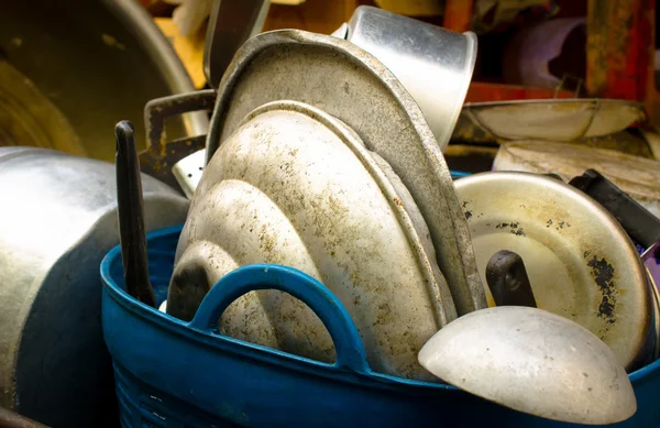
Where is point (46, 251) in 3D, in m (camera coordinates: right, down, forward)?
(-0.34, 0.05, 0.76)

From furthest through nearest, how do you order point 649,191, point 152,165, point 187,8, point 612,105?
1. point 187,8
2. point 612,105
3. point 152,165
4. point 649,191

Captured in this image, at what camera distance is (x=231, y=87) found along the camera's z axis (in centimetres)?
77

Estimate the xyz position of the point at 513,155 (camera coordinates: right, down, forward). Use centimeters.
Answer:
(30, -10, 102)

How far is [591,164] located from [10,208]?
2.85ft

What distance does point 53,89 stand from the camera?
4.86ft

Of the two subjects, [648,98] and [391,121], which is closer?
[391,121]

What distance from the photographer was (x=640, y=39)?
153 cm

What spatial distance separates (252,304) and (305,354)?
71 millimetres

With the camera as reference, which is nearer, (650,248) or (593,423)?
(593,423)

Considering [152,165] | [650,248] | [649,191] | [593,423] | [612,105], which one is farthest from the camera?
[612,105]

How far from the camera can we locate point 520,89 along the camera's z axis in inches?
61.8

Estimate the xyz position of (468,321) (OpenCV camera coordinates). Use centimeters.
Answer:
(10, 8, 45)

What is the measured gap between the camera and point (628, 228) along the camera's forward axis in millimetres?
753

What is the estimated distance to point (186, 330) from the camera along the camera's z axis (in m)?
0.54

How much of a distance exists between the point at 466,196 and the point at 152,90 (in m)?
0.88

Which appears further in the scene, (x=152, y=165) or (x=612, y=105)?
(x=612, y=105)

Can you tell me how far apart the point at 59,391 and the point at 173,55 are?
2.39 ft

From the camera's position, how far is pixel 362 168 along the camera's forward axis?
530 mm

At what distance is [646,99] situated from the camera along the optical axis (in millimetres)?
1523

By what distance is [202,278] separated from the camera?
24.0 inches

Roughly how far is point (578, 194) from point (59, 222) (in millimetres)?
609

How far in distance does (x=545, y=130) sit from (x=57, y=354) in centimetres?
99
